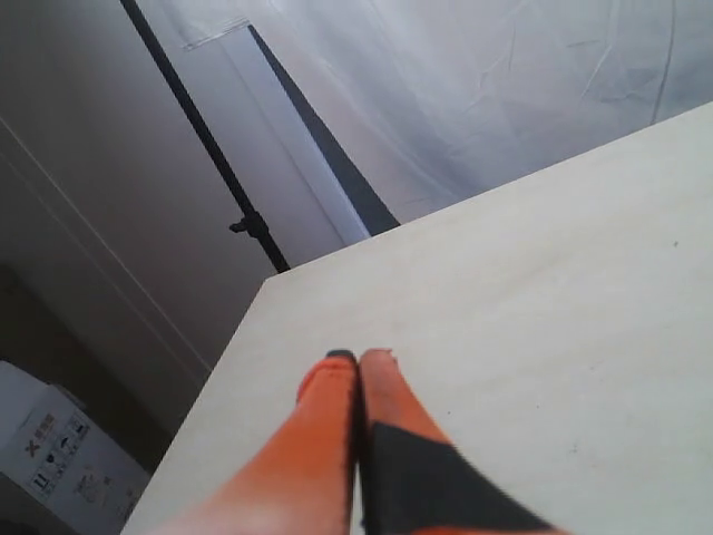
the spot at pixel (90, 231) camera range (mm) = 1194
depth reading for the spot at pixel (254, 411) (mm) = 535
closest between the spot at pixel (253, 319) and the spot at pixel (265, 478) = spot at pixel (265, 478)
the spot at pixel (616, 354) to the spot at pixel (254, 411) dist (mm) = 330
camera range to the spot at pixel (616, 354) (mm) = 374
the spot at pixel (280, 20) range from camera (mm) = 798
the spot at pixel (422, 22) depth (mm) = 754
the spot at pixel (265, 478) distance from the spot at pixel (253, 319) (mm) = 669
